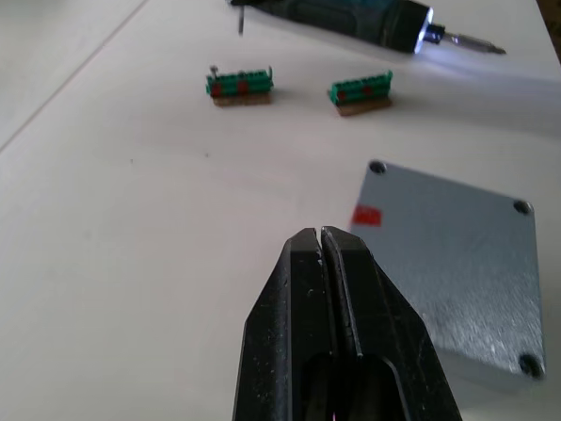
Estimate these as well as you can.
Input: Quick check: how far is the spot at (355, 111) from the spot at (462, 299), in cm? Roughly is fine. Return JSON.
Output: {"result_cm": 17}
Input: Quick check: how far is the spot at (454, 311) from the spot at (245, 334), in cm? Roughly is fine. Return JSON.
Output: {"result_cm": 9}
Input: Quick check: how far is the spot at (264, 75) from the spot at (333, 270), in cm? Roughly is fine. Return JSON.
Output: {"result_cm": 23}
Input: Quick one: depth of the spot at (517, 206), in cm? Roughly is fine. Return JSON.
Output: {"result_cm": 16}
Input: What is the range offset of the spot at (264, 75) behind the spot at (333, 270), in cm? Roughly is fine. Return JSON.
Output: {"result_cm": 20}
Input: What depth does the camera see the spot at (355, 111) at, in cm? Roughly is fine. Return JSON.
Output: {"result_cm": 27}
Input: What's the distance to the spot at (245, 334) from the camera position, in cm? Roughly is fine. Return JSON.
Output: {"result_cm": 6}
